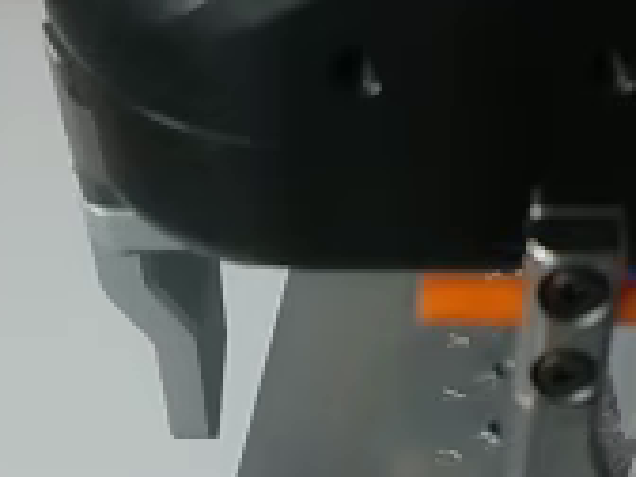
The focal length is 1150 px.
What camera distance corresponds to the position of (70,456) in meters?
1.054

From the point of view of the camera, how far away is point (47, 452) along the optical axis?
1.061 m

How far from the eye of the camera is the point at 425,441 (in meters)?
0.273

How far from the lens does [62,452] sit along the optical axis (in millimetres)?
1060

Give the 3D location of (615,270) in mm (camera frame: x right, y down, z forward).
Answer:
(18, 2, 68)

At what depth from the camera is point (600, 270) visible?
69mm

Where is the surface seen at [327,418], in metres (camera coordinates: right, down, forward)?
(0.002, 0.044, 0.281)

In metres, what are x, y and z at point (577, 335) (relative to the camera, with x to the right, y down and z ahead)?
(0.016, 0.006, 0.070)

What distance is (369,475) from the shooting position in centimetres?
26.7

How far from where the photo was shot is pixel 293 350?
0.988 ft

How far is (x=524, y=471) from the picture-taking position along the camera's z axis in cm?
7.9

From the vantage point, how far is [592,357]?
0.072 metres
